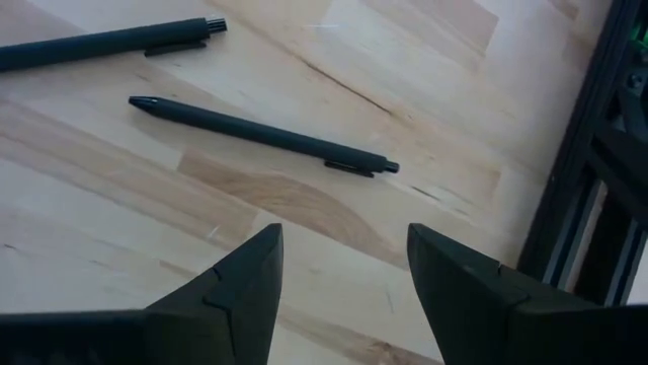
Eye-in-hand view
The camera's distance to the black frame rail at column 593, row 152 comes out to 20.9 centimetres.
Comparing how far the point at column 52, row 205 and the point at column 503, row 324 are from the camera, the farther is the point at column 52, row 205.
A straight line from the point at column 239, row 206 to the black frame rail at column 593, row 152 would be 22.3 centimetres long.
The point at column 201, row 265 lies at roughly 17.1 centimetres from the camera.
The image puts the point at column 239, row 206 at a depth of 17.6 centimetres.
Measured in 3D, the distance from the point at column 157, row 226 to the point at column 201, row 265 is 3.0 centimetres.
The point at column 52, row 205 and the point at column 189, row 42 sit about 10.3 centimetres from each other.
